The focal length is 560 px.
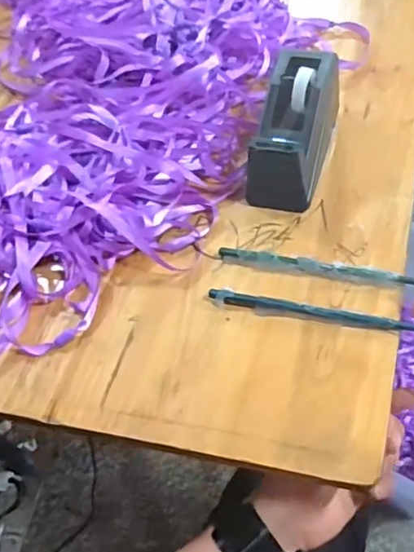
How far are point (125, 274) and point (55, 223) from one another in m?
0.076

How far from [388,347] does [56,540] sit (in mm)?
908

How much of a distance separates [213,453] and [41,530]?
84.8 centimetres

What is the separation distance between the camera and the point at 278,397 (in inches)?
15.59

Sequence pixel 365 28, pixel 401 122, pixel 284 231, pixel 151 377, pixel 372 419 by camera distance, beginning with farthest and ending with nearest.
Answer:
pixel 365 28 > pixel 401 122 > pixel 284 231 > pixel 151 377 > pixel 372 419

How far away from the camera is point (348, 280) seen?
0.438 metres

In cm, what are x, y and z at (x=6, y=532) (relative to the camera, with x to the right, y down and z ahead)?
(-36.0, 47.0, 110.4)

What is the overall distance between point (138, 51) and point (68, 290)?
0.274 m

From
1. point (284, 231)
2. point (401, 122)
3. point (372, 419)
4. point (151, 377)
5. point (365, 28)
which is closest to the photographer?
point (372, 419)

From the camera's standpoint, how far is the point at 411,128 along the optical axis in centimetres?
53.3

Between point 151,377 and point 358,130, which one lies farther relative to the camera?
point 358,130

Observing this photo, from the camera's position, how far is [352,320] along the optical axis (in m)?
0.419

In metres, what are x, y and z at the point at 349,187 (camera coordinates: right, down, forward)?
(0.132, -0.081, 0.498)

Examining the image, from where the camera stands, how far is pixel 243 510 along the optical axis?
41.7cm

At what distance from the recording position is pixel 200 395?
0.410m

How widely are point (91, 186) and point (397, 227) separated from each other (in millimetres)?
271

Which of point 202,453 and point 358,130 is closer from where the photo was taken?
point 202,453

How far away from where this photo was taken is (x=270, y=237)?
18.95 inches

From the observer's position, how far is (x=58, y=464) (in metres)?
1.156

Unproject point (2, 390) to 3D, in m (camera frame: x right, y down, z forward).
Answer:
(-0.149, 0.085, 0.446)

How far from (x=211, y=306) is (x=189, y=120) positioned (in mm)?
202

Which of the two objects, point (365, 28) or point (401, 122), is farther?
point (365, 28)

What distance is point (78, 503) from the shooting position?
3.653 ft
